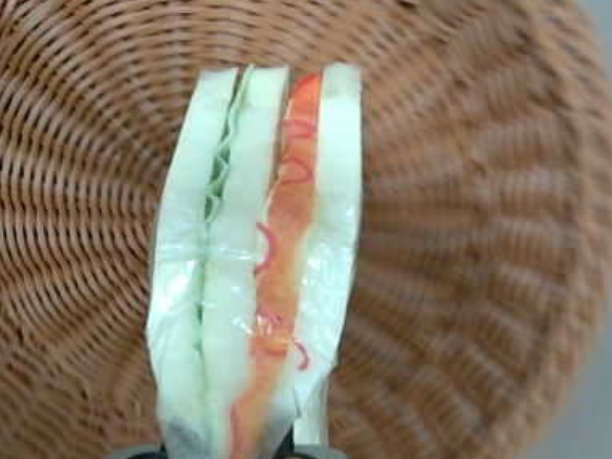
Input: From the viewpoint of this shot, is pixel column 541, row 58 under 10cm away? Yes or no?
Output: No.
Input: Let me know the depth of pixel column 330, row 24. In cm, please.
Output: 23.7
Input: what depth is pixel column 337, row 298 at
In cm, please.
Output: 13.4
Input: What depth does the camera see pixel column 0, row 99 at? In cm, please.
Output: 25.1
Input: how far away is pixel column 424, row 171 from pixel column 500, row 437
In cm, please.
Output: 10.3
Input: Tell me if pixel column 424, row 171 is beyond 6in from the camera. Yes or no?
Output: Yes.
